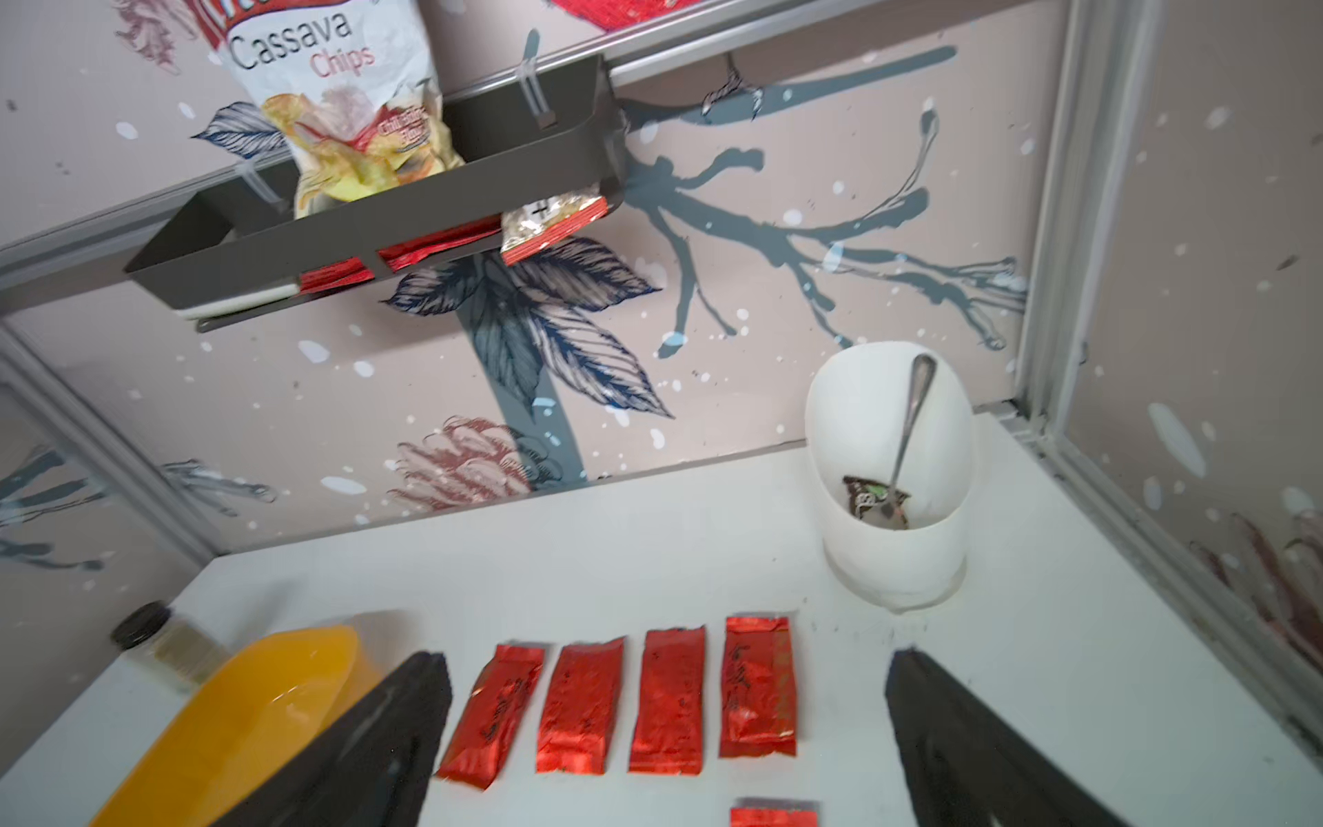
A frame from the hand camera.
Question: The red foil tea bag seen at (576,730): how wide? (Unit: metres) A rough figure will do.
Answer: Around 0.06 m, I'd say.

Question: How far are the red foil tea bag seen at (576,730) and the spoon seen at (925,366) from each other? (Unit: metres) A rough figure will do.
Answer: It comes to 0.38 m.

